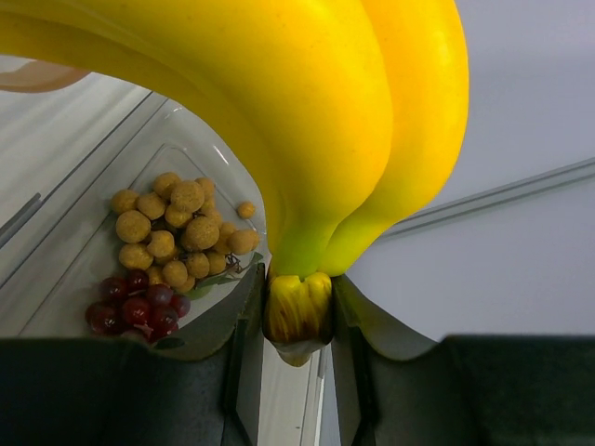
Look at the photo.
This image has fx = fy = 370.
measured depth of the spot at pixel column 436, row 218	760 millimeters
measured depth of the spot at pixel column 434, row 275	688 millimeters
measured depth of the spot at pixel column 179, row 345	72 millimeters
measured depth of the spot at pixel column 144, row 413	39 millimeters
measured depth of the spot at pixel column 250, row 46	73 millimeters
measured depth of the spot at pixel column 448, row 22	87 millimeters
